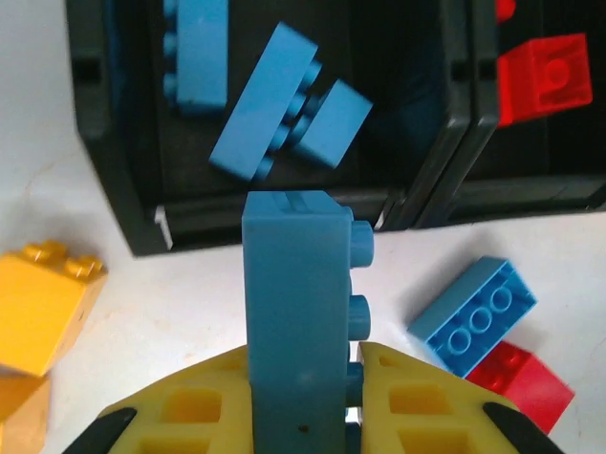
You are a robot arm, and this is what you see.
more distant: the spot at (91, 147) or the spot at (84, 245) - The spot at (84, 245)
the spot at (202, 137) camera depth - 7.0 inches
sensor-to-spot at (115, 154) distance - 4.3 inches
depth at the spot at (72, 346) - 6.7 inches
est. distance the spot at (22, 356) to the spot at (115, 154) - 3.6 inches
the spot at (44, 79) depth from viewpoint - 6.5 inches
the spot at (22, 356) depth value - 5.5 inches
